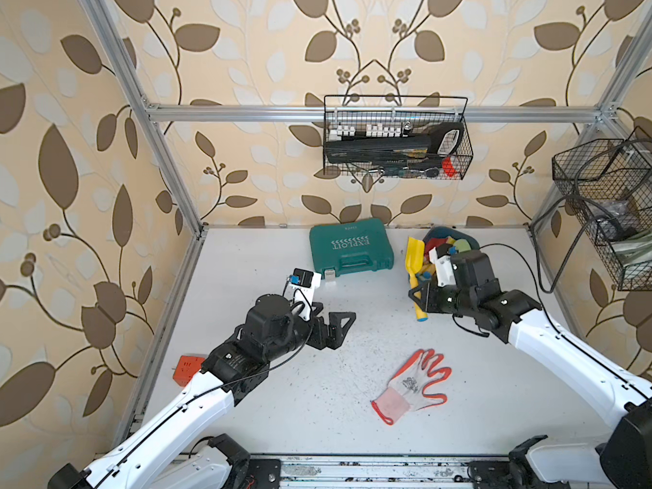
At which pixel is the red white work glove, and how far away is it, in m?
(404, 390), 0.866 m
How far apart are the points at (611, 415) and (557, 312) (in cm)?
64.7
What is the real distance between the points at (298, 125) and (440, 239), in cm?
54.2
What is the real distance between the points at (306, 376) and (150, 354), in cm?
45.6
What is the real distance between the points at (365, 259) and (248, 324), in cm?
58.6
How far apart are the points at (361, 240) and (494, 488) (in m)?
0.710
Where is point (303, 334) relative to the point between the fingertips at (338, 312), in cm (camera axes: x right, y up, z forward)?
-6.1, -2.5, -10.1
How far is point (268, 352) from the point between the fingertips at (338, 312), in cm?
19.7
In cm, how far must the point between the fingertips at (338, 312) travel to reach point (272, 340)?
19.8
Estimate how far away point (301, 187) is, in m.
1.135
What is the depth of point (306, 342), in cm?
65.9
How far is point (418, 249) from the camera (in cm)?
87.8
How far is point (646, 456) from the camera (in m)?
0.403
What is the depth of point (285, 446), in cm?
80.4
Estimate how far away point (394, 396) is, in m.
0.864
